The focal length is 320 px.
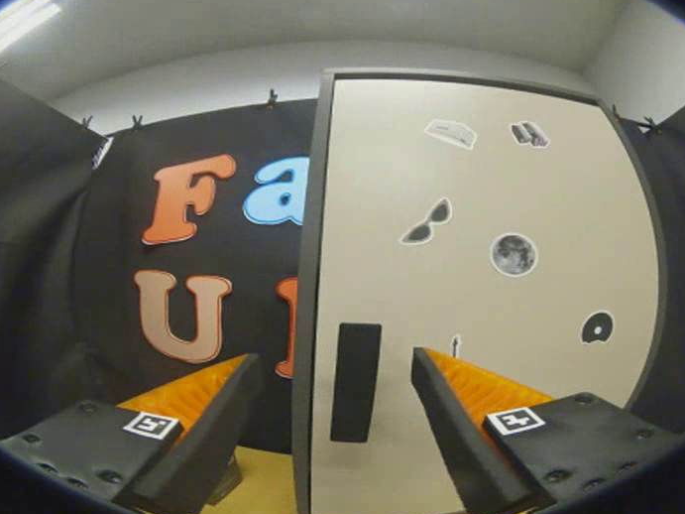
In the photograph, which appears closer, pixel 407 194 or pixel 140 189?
pixel 407 194

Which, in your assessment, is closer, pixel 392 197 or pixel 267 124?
pixel 392 197

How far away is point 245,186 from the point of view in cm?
84.1

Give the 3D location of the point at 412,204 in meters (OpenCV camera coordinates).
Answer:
(0.060, -0.051, 0.270)

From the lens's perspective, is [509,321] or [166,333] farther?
[166,333]

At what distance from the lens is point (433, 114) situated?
11.31 inches

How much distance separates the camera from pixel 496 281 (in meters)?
0.25

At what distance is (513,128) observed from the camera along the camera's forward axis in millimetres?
276

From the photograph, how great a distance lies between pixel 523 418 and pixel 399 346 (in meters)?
0.18

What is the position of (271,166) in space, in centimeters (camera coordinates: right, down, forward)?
(-19.3, -28.1, 83.4)

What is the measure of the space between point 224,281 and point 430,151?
0.67 metres

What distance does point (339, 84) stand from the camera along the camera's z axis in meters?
0.31

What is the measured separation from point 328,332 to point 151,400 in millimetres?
177

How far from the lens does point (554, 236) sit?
25.2cm

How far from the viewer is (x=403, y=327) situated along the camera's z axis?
0.25m

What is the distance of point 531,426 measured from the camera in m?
0.07

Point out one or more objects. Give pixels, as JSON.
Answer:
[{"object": "desk", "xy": [260, 496]}]

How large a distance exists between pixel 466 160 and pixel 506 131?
2.60 inches
